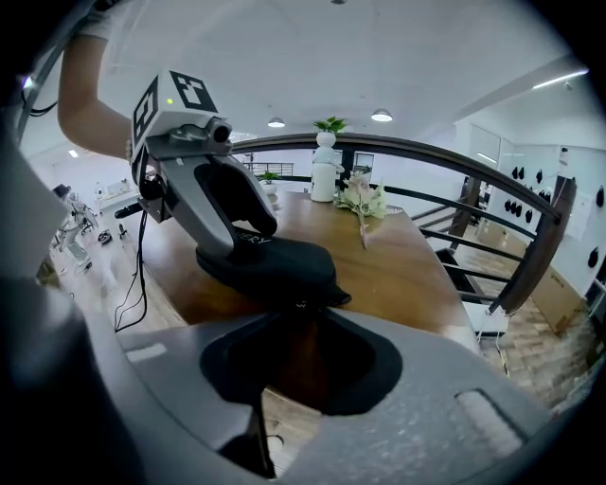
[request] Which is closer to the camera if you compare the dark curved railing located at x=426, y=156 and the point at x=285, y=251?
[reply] the point at x=285, y=251
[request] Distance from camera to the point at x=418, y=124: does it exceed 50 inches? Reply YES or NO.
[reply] YES
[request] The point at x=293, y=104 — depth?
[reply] 3.455 meters
